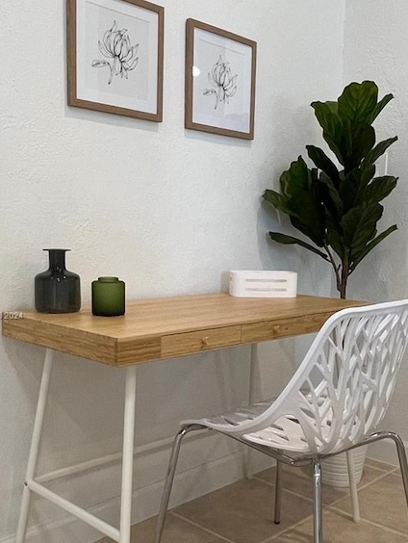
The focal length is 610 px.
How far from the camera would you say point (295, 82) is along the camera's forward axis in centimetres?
235

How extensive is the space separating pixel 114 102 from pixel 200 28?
424 mm

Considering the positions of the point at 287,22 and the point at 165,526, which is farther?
the point at 287,22

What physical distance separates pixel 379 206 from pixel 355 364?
40.1 inches

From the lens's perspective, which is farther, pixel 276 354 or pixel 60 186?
pixel 276 354

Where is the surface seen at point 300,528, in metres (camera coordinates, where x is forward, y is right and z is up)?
(1.87, 0.30, -0.81)

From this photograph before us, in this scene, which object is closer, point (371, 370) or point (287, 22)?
point (371, 370)

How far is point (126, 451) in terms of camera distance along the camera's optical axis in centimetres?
126

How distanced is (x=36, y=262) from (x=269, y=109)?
42.8 inches

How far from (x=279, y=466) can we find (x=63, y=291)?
87 cm

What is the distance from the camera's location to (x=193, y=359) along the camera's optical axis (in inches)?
81.2

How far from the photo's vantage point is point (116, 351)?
3.87ft

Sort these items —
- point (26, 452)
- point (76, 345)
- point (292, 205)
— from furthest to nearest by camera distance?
point (292, 205)
point (26, 452)
point (76, 345)

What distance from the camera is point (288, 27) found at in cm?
230

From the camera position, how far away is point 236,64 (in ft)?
6.87

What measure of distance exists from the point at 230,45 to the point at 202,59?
0.15 m

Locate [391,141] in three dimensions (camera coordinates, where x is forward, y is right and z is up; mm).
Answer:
(2112, 634, 439)

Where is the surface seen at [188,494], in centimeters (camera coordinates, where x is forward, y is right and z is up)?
(206, -5, -77)

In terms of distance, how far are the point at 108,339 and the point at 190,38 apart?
1.11 meters

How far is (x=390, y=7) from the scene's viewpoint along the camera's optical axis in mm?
2400

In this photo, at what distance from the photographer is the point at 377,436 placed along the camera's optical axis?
1468 millimetres

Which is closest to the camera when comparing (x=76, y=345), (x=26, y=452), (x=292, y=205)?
(x=76, y=345)

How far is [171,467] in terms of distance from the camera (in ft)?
4.94
